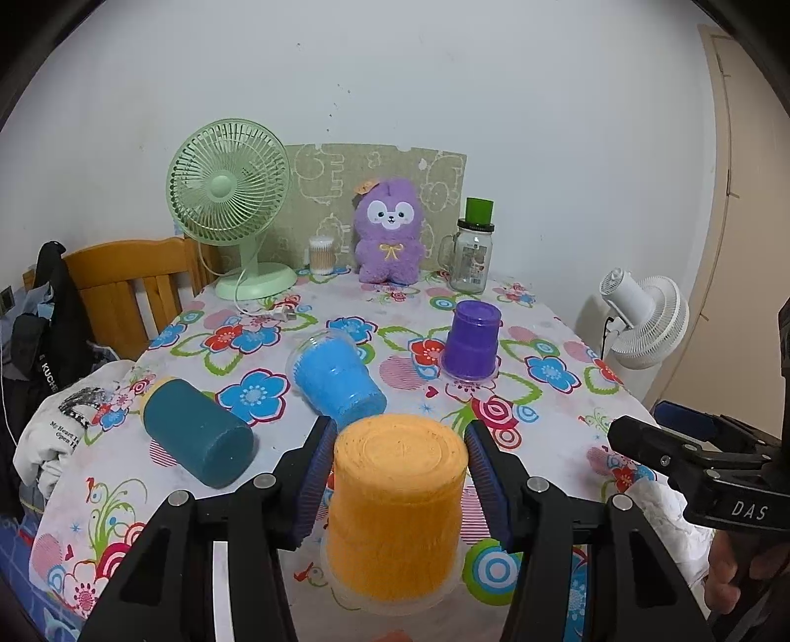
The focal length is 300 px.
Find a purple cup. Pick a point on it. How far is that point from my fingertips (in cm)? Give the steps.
Where the fingertips would meet: at (396, 423), depth ≈ 13.1 cm
Purple cup: at (473, 340), depth ≈ 32.4 cm
Forward = object depth - fingertip depth = 32.4 - 13.1 = 19.3 cm
Right of the fingertips ≈ 8.3 cm
Down from the fingertips ≈ -4.0 cm
Distance = √(forward² + right² + down²) = √(19.3² + 8.3² + (-4.0)²) = 21.4 cm
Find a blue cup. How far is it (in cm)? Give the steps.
Pixel: (327, 371)
Opposite edges: (306, 398), (364, 364)
Size in pixels = √((364 - 306)² + (398 - 364)²) = 67 px
Physical size ≈ 6.2 cm
Distance = focal length · physical size / size in pixels = 300 · 6.2 / 67 = 27.8 cm
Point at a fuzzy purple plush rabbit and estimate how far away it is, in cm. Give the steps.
Pixel: (388, 217)
Opposite edges: (357, 232), (421, 231)
Size in pixels = √((421 - 357)² + (232 - 231)²) = 64 px
Physical size ≈ 12.7 cm
Distance = focal length · physical size / size in pixels = 300 · 12.7 / 64 = 59.5 cm
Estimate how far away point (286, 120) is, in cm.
47.9
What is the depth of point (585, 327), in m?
0.848
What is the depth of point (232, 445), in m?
0.200
